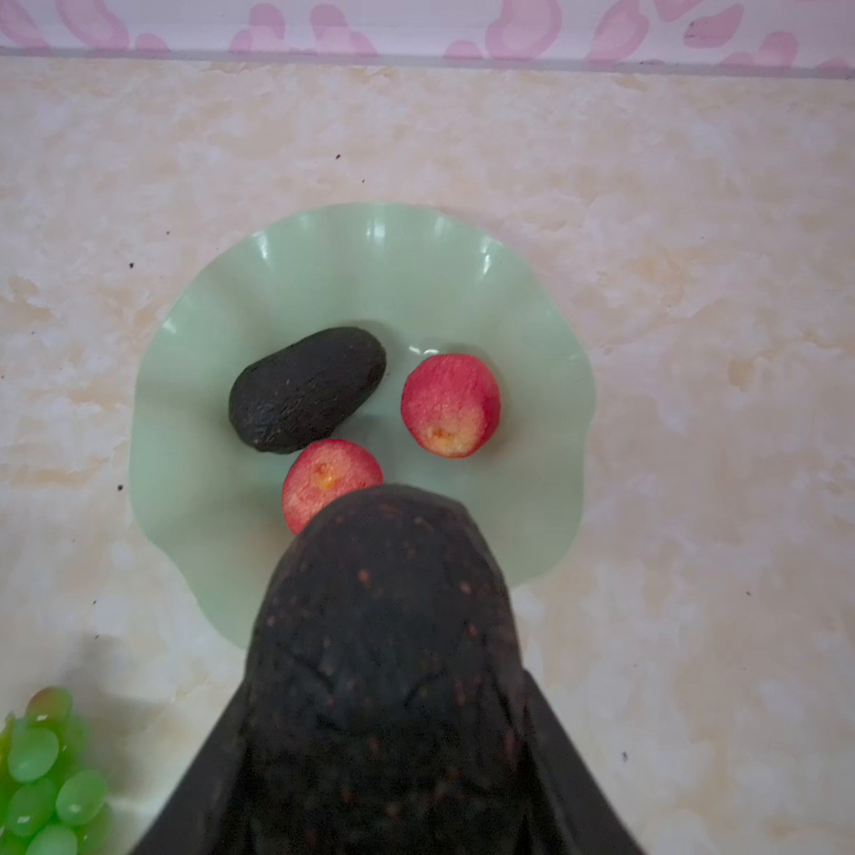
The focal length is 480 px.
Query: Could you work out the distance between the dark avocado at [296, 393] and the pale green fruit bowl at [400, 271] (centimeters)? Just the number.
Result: 9.2
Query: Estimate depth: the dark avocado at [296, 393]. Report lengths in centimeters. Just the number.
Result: 25.4
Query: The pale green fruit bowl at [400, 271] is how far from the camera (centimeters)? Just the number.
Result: 27.8
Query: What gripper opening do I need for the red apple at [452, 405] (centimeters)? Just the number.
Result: 5.1
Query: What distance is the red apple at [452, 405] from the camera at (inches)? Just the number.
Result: 9.6
